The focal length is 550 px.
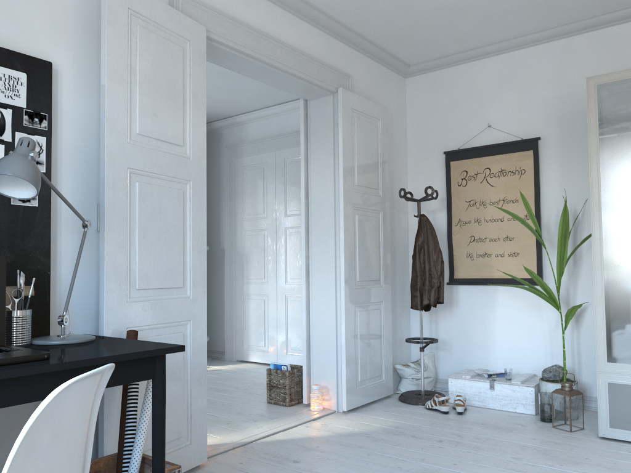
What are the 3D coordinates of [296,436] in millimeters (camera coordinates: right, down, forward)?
(-116, 1168, 3360)

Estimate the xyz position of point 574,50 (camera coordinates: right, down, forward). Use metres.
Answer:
(1.93, -1.46, 4.08)

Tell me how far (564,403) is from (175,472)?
2493mm

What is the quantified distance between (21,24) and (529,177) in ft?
11.5

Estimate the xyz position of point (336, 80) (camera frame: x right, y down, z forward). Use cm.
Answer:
(15, -122, 401)

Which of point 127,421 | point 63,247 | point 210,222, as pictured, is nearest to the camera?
point 127,421

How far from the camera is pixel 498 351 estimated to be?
172 inches

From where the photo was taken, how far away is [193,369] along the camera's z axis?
2.79 metres

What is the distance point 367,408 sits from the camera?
158 inches

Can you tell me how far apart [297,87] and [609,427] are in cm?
294

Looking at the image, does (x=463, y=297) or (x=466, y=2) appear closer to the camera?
(x=466, y=2)

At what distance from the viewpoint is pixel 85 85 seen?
2.48 m

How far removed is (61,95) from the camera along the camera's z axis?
7.86 ft

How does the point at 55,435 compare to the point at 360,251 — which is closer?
the point at 55,435

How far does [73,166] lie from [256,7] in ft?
5.45

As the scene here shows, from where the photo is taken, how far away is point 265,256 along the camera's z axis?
6.00 meters

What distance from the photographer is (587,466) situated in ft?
9.10

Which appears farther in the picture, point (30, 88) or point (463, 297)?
point (463, 297)

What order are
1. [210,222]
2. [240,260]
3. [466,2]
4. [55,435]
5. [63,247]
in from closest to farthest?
[55,435]
[63,247]
[466,2]
[240,260]
[210,222]

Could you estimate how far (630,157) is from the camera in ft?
19.5

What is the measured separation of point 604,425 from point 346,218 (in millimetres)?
2074

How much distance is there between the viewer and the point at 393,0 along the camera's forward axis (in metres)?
3.66

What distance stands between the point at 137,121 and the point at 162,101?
205 mm
